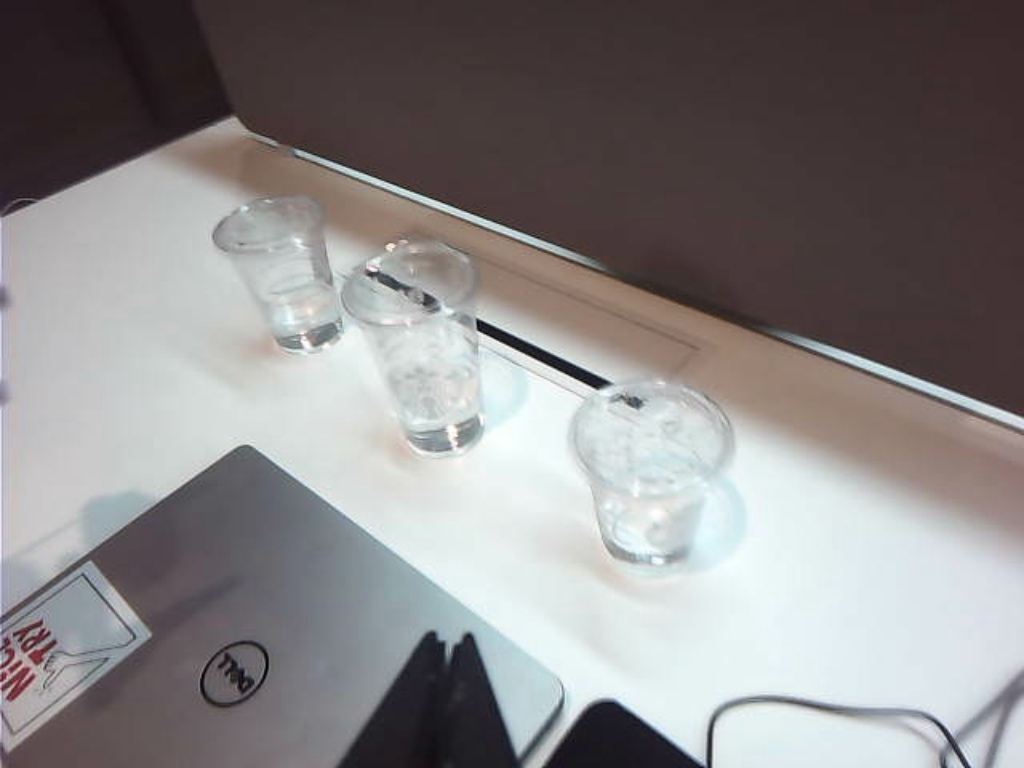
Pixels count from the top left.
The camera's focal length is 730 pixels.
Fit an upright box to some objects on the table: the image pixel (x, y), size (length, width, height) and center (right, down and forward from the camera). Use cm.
- clear plastic cup: [650, 452], [8.7, 8.2, 11.0], [8.6, 6.8, 45.9] cm

